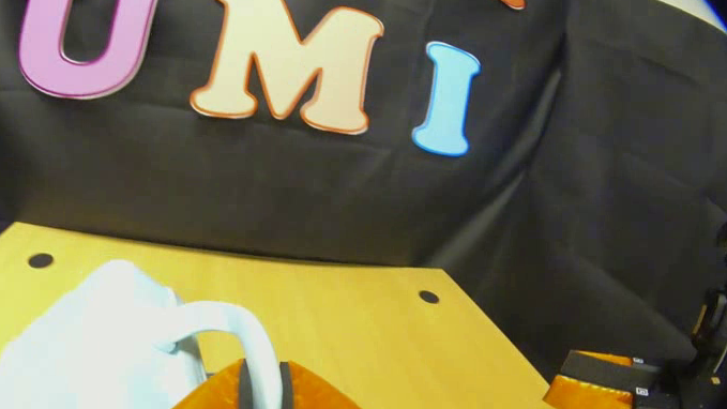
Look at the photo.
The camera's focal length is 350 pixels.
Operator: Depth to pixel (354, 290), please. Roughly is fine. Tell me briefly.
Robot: Somewhere near 690 millimetres.
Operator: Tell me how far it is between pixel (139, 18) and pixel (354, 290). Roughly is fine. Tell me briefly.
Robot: roughly 709 millimetres
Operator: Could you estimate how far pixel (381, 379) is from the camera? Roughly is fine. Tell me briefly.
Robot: Depth: 468 millimetres.
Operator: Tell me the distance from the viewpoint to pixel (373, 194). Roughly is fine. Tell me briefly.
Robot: Estimated at 743 millimetres.
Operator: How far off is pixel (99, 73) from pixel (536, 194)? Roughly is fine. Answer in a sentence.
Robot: It's about 1092 millimetres.
